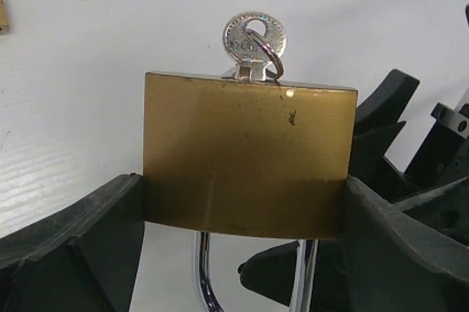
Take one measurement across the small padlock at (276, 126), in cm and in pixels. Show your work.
True span ≈ 6.5 cm
Endpoints: (144, 113), (351, 134)
Span in the image = √((351 − 144)² + (134 − 113)²) = 208 px
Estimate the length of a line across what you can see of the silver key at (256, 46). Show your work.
True span ≈ 2.0 cm
Endpoints: (225, 46), (284, 46)
Span in the image = 284 − 225 = 59 px
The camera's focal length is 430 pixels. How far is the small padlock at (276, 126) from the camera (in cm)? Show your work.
Distance from the camera = focal length × true span ÷ span in the image = 430 × 6.5 ÷ 208 = 13.4 cm
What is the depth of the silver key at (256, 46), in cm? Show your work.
Distance from the camera = focal length × true span ÷ span in the image = 430 × 2.0 ÷ 59 = 14.6 cm
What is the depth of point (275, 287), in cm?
16.5
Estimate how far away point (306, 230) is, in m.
0.14
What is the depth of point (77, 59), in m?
0.28
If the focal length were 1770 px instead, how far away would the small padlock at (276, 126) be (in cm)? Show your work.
Distance from the camera = focal length × true span ÷ span in the image = 1770 × 6.5 ÷ 208 = 55.3 cm
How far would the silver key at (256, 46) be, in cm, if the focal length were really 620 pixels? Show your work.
Distance from the camera = focal length × true span ÷ span in the image = 620 × 2.0 ÷ 59 = 21.0 cm
